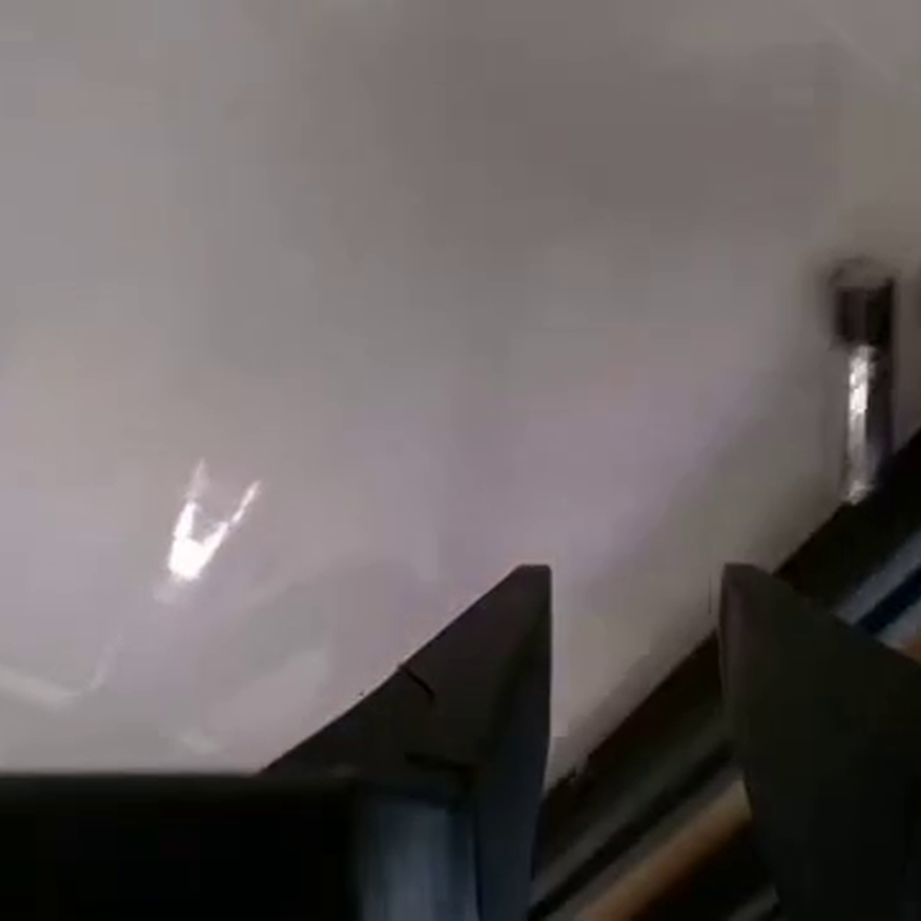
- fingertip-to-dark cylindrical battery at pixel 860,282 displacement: Right by 4.2 centimetres; up by 3.4 centimetres; forward by 5.4 centimetres.
